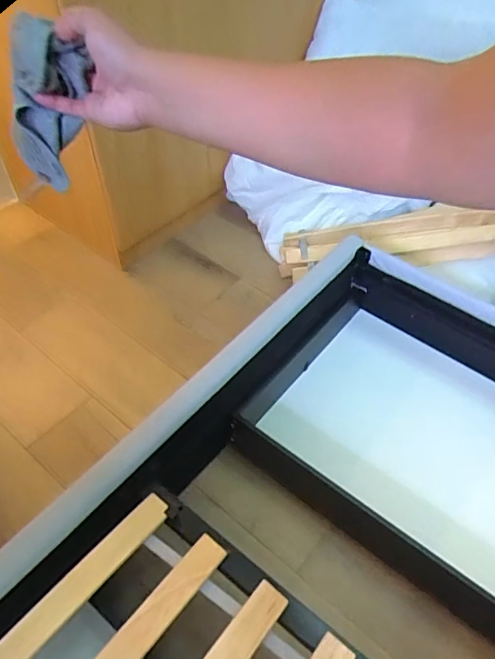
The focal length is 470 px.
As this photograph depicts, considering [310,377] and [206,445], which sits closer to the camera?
[206,445]

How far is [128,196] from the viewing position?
56.63 inches

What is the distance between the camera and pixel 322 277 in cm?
114.7

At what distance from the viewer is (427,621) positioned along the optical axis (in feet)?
3.05

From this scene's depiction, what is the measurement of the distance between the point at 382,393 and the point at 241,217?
28.31 inches

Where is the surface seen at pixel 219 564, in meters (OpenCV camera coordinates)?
(-0.045, 0.372, 0.735)

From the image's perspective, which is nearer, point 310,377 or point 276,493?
point 276,493

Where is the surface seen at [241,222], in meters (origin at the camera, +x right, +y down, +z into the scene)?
(-0.019, -0.349, 1.553)

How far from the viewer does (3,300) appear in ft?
4.22

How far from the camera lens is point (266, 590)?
70.2 centimetres

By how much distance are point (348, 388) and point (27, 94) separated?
3.314 ft

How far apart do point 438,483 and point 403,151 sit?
103.1cm

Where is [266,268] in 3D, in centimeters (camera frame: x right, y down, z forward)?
(6.0, -19.1, 148.2)

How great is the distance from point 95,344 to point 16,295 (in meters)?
0.28

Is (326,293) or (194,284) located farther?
(194,284)

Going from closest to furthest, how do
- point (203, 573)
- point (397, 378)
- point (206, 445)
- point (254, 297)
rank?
point (203, 573) < point (206, 445) < point (397, 378) < point (254, 297)

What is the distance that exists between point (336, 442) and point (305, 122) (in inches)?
36.90

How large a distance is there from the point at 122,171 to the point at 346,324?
753mm

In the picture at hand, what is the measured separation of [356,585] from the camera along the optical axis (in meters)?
0.95

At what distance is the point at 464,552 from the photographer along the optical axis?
1055mm

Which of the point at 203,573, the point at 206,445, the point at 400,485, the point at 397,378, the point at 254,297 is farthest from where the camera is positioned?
the point at 254,297

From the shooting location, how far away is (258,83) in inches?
14.94

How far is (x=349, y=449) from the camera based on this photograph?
1.17 metres
